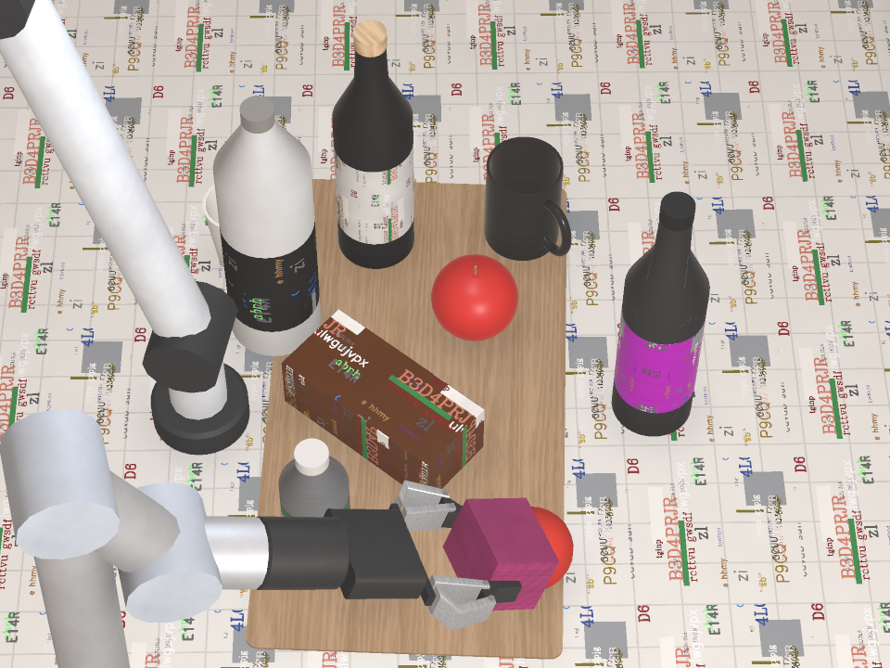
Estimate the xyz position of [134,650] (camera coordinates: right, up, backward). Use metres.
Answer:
(-0.275, -0.281, -2.095)

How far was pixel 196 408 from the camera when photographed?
218.1 centimetres

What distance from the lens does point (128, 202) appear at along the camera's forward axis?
6.434 feet

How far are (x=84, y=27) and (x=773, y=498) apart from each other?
2.978 feet

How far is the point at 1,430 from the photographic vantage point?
2.230m

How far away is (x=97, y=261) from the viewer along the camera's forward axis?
234.8cm

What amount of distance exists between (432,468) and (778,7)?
729mm

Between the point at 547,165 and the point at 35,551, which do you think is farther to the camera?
the point at 547,165

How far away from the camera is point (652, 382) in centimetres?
215.8

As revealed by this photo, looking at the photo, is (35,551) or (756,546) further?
(756,546)

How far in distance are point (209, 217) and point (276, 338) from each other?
0.442 ft

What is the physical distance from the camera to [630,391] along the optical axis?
7.171 feet

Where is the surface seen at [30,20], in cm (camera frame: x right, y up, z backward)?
(-31.5, 23.8, -179.6)

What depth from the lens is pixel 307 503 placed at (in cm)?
204.5

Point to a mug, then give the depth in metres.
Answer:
[525,200], 2.270 metres

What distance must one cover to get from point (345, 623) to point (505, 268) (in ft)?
1.260

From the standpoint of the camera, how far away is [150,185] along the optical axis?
2.405 meters

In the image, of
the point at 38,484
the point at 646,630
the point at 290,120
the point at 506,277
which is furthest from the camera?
the point at 290,120
